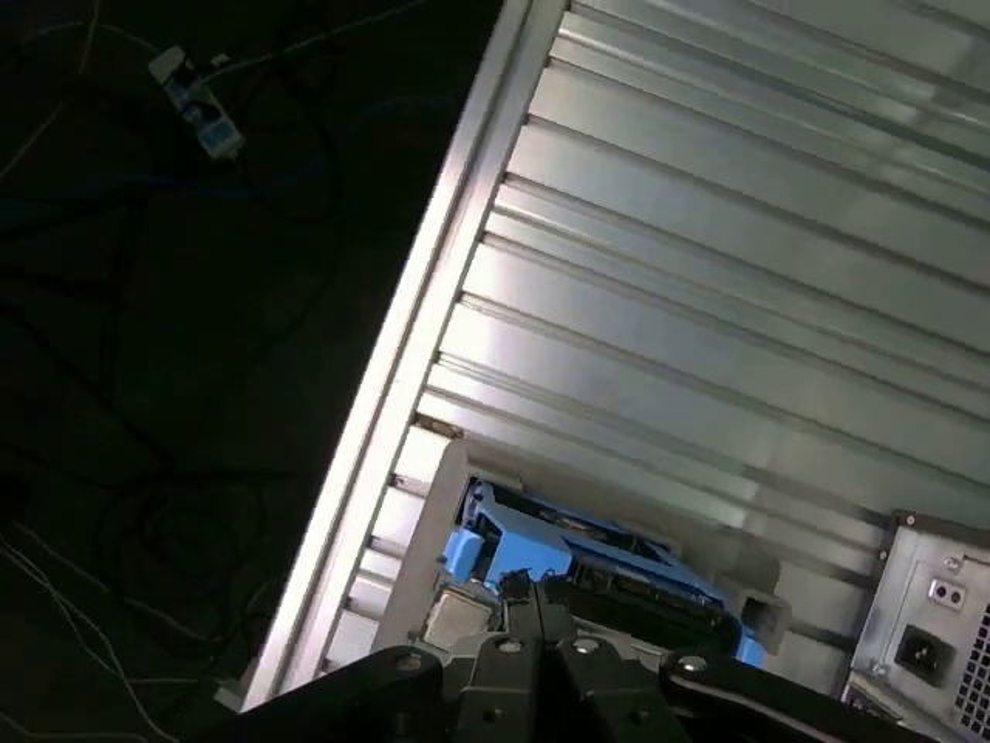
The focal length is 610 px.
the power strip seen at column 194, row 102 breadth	7.1 cm
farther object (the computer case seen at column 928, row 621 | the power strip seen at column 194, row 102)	the power strip
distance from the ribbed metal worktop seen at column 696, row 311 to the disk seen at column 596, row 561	20.6 cm
